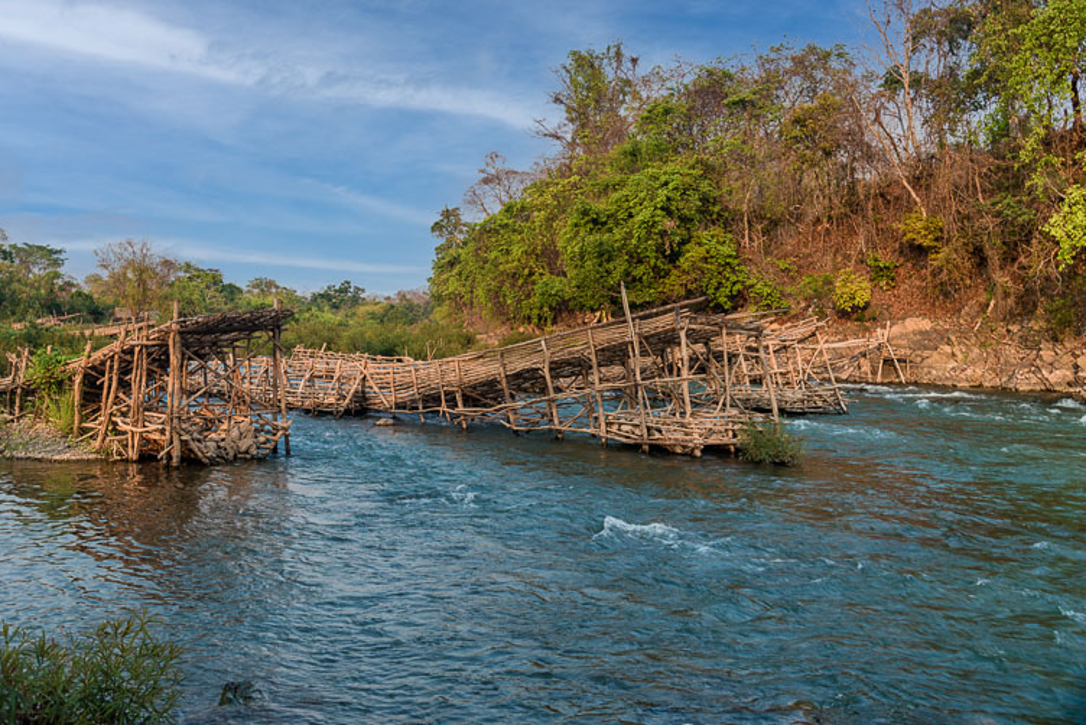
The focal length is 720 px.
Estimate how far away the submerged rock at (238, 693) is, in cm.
681.6
